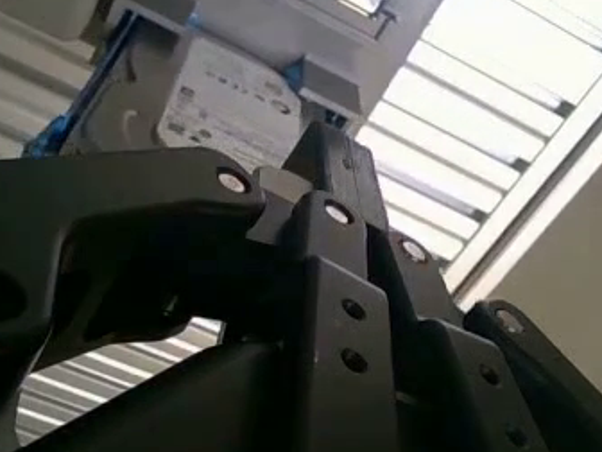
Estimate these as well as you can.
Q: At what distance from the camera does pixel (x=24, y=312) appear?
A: Roughly 2.8 inches.
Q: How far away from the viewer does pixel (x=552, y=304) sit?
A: Roughly 56.5 inches from the viewpoint.
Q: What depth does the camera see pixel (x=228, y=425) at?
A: Pixel (x=228, y=425) sits about 3.0 inches away.
